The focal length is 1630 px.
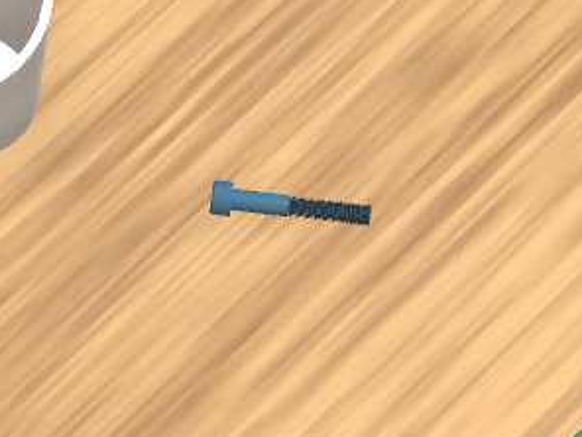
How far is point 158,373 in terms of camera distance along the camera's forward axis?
0.573 m

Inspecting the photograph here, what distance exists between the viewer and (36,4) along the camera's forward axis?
0.540 metres

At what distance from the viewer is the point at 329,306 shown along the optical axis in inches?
23.02

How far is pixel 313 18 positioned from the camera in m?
0.615

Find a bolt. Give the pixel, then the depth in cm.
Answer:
(284, 205), 58.3 cm
